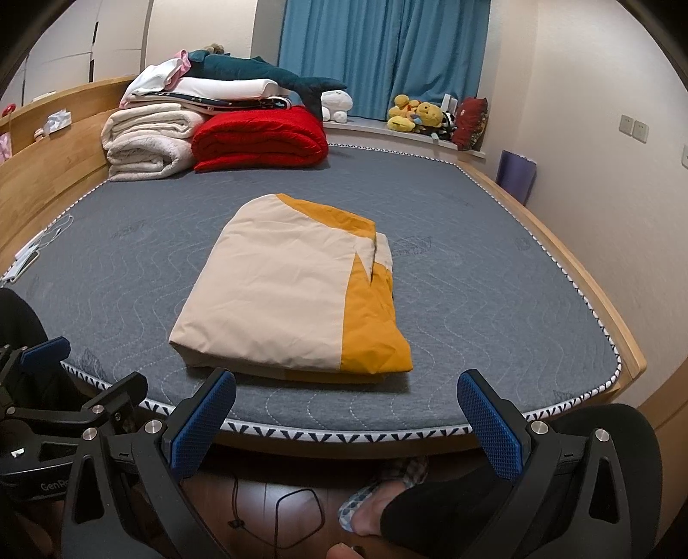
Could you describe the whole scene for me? This is a bedroom seen through a wide-angle lens, with a wooden-framed bed covered in grey quilted fabric and a folded cream-and-orange cloth on top. Folded bedding in red, white and other colours is stacked at the back left, and plush toys sit by the blue curtains. Black grippers with blue pads reach in from the bottom, where a person's foot in a checked slipper can also be seen.
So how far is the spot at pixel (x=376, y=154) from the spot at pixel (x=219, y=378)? The actual distance between the spot at pixel (x=376, y=154) and the spot at pixel (x=219, y=378) is close to 146 cm.
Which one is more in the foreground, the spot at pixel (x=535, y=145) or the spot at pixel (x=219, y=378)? Of the spot at pixel (x=535, y=145) and the spot at pixel (x=219, y=378), nearest the camera position is the spot at pixel (x=219, y=378).
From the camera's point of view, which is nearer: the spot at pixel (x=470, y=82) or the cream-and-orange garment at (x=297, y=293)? Of the spot at pixel (x=470, y=82) and the cream-and-orange garment at (x=297, y=293), the lower depth value goes to the cream-and-orange garment at (x=297, y=293).
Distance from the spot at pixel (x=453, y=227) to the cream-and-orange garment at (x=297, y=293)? A straight line from the cream-and-orange garment at (x=297, y=293) to the spot at pixel (x=453, y=227) would be 56 cm long.
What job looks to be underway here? Folding a large cloth
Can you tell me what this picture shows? A folded cream-and-orange cloth lies on a grey-covered bed between two gripper jaws with blue pads, with piled bedding and plush toys in the background.
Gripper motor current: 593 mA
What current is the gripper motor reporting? The gripper motor current reads 593 mA.
